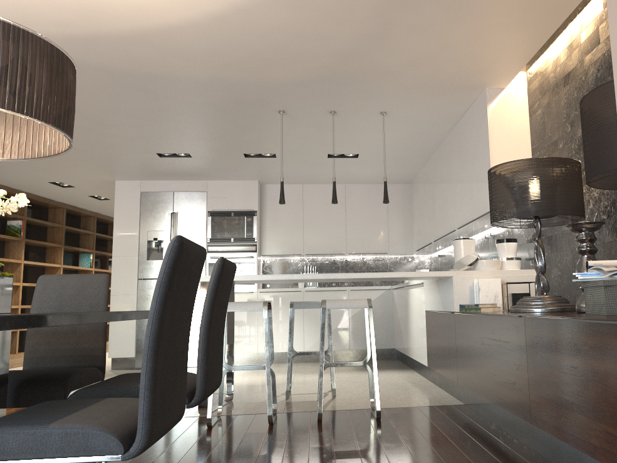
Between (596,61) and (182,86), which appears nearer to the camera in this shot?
(596,61)

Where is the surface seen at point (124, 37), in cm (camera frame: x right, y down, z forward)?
(-118, -125, 370)

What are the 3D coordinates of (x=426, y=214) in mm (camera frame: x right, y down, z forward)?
(1495, -215, 6887)

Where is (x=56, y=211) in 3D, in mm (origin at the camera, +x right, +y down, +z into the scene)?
(-4070, -330, 9504)

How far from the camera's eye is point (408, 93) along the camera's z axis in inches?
179

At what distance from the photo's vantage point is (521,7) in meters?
3.16

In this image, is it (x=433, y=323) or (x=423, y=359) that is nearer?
(x=433, y=323)

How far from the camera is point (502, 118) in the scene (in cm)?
434

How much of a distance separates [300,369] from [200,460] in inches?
151

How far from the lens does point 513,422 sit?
3007 millimetres

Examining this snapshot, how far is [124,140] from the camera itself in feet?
19.6

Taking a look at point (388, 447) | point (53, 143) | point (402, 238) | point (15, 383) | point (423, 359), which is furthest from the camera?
point (402, 238)

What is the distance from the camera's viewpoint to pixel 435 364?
4.84 m

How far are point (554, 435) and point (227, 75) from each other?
3.29 meters

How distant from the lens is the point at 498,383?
3.14m

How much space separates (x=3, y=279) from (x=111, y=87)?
257cm

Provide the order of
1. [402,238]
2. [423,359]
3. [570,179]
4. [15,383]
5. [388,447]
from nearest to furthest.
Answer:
1. [15,383]
2. [388,447]
3. [570,179]
4. [423,359]
5. [402,238]

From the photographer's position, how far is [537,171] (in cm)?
320

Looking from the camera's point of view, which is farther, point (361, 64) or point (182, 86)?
point (182, 86)

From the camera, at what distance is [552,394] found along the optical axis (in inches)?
94.0

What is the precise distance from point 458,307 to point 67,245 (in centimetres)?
788

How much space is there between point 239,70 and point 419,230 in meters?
3.93

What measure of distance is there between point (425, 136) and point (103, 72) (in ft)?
10.2
